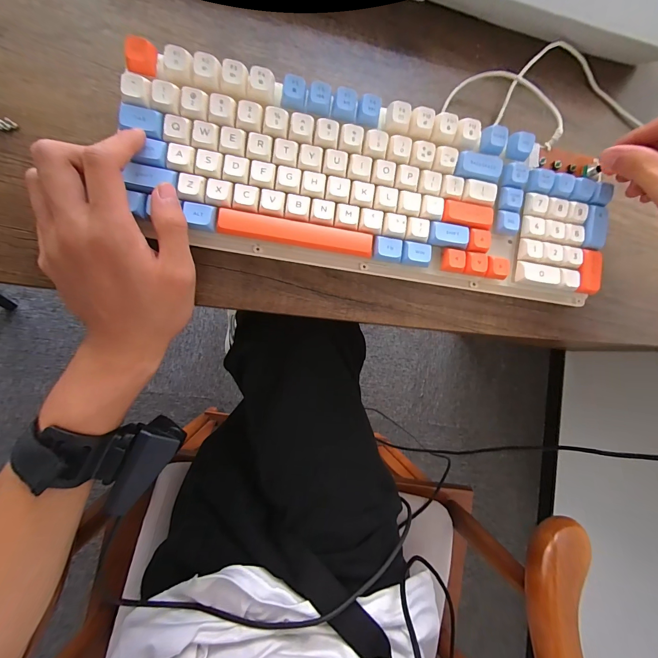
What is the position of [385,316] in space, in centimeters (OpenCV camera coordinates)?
(4.7, -1.1, 26.6)

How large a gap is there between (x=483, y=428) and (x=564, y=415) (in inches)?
10.97

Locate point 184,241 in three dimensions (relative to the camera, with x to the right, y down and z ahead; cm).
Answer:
(-9.7, -5.9, 21.4)

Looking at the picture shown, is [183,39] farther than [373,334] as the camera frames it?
No

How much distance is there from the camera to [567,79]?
307 mm

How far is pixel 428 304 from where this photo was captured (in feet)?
0.89

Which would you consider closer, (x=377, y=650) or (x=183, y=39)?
(x=183, y=39)

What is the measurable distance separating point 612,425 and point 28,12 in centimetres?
142.7

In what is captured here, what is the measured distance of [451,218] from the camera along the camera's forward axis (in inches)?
9.87

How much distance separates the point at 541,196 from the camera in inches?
10.16

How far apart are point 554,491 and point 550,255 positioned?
1.17 meters

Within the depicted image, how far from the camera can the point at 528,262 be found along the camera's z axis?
0.26 metres

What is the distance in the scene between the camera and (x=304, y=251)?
249mm

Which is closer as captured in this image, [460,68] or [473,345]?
[460,68]

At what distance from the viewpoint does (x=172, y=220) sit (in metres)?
0.21

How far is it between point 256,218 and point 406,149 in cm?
12.6

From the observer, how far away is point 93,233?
185mm

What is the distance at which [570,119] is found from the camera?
1.024ft

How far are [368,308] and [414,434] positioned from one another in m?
0.88

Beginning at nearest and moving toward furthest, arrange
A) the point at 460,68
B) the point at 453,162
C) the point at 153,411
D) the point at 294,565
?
the point at 453,162
the point at 460,68
the point at 294,565
the point at 153,411

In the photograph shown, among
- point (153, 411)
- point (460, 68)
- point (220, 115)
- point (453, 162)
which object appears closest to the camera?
point (220, 115)

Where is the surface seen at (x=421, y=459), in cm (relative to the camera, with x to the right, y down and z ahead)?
(30.0, 42.6, 102.9)

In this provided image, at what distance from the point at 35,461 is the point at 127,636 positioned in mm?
252
